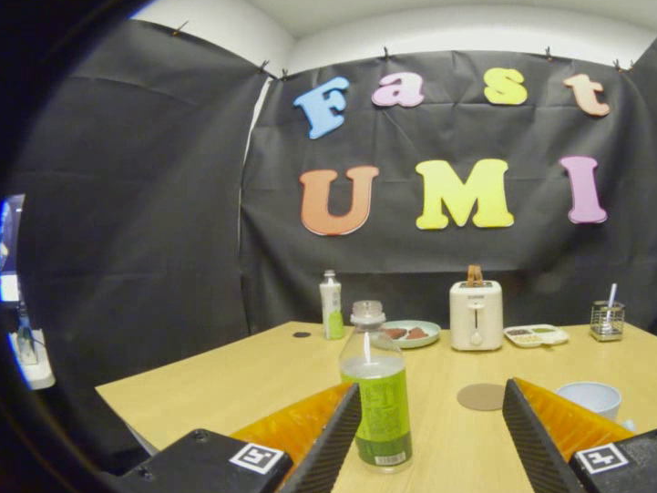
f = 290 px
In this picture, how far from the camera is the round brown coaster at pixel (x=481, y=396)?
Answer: The round brown coaster at pixel (x=481, y=396) is at a depth of 331mm.
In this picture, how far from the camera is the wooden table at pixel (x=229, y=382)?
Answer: The wooden table at pixel (x=229, y=382) is at a depth of 473mm.
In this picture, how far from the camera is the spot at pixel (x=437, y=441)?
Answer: The spot at pixel (x=437, y=441) is at a depth of 246mm.
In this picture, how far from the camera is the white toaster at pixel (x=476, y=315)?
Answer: The white toaster at pixel (x=476, y=315) is at a depth of 560mm.
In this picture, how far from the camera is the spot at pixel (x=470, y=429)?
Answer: The spot at pixel (x=470, y=429) is at a depth of 253mm.
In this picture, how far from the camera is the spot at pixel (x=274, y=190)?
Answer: The spot at pixel (x=274, y=190) is at a depth of 1130mm.
